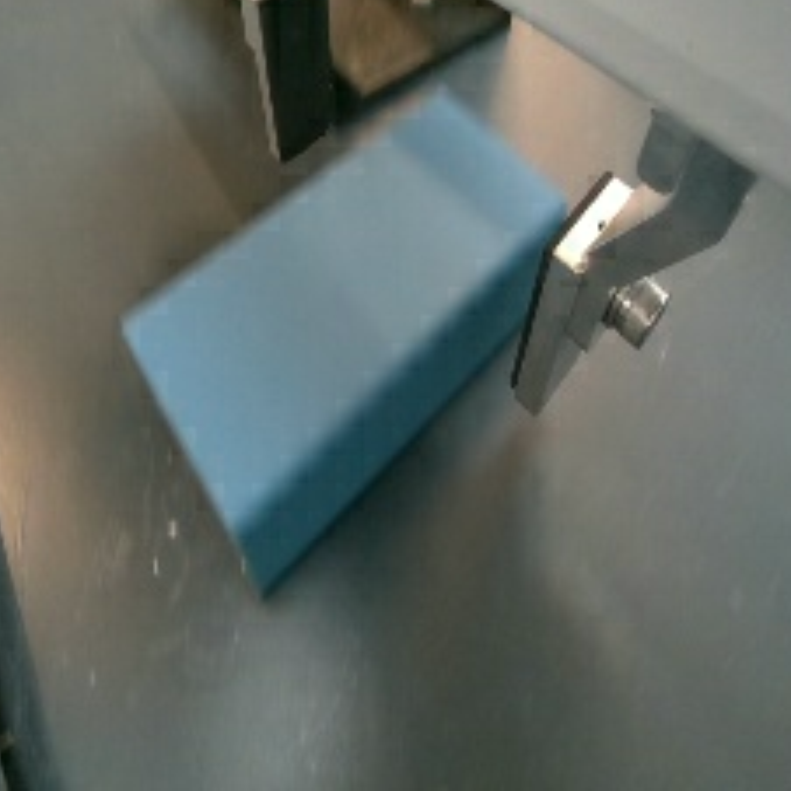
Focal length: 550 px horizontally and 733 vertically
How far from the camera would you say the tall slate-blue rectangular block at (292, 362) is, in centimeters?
about 11.7 centimeters
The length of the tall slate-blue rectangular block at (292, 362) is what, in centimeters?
about 9.8 centimeters
